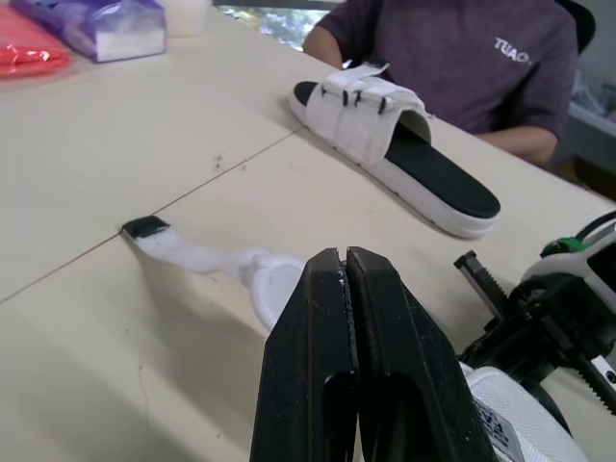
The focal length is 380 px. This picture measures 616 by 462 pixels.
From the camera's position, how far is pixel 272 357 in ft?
0.202

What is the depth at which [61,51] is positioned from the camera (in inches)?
14.50

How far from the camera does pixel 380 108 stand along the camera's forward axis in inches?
14.24

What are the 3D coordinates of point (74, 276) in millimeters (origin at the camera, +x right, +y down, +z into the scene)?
(-129, 25, 207)

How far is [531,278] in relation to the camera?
22.3 centimetres

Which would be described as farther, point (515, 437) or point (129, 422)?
point (129, 422)

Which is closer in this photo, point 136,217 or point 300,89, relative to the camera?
point 136,217

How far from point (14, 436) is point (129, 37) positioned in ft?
1.328

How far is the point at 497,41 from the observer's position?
835mm

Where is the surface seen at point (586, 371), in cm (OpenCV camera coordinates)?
(14.3, 7.1, 19.1)

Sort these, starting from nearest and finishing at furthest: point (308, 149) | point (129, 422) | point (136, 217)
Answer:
point (129, 422) → point (136, 217) → point (308, 149)

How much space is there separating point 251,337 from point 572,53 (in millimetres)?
999

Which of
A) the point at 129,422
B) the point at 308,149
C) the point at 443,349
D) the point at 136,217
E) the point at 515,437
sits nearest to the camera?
the point at 443,349

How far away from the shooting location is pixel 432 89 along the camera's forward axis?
2.820ft

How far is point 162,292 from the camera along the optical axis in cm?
21.6

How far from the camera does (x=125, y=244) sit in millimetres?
233

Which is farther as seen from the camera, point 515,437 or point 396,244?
point 396,244

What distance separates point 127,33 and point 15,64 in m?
0.122

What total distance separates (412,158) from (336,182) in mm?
85

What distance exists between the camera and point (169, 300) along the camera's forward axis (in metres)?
0.214

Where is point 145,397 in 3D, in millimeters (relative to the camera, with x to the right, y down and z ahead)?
(-74, 76, 172)

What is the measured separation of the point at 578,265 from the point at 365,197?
0.606ft

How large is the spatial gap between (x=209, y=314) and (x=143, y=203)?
102 millimetres
